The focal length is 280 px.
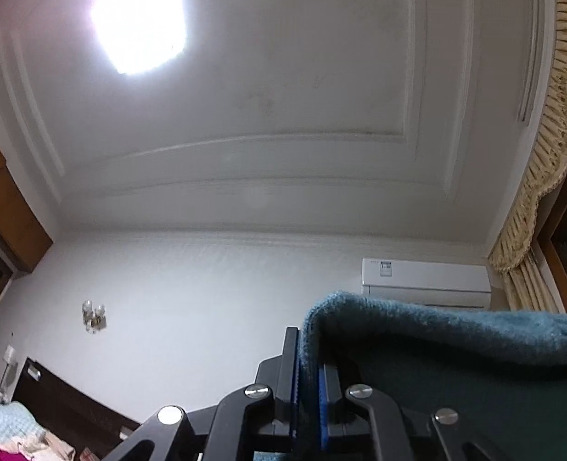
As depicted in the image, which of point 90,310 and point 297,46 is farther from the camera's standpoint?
point 90,310

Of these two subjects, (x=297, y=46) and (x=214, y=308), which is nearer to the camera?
(x=297, y=46)

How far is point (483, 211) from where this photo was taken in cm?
175.0

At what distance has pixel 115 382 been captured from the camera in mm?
1361

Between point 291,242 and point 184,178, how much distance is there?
3.254 feet

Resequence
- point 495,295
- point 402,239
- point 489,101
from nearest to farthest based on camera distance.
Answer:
point 489,101 → point 495,295 → point 402,239

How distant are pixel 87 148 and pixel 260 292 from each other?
2109 mm

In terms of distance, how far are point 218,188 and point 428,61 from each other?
171.0 centimetres

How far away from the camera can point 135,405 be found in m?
1.247

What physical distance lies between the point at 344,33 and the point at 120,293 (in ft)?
7.807

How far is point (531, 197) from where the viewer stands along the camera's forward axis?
124.2 cm

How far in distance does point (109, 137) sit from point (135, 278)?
4.022 feet

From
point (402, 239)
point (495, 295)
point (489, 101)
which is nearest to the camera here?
point (489, 101)

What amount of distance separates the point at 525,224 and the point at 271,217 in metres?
1.854

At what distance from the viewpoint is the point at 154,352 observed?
1.530 m

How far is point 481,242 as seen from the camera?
1917 mm

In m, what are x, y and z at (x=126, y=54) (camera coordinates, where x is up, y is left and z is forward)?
(1.337, 1.186, 1.544)

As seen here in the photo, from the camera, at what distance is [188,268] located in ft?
6.826

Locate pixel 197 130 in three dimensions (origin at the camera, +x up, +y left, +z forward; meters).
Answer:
(0.724, 0.621, 1.862)

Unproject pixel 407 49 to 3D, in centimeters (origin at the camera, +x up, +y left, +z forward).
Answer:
(107.8, -67.9, 127.3)

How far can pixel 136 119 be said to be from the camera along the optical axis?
1.874 meters

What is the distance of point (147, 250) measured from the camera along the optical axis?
2305mm

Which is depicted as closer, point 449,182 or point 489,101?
point 489,101
